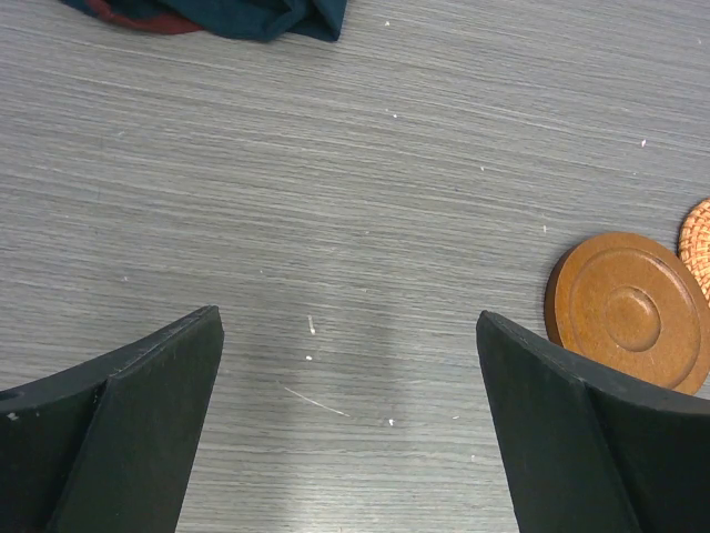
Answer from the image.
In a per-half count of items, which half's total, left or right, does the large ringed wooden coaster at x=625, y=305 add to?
right
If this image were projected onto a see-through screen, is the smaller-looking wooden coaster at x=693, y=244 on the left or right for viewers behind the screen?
left
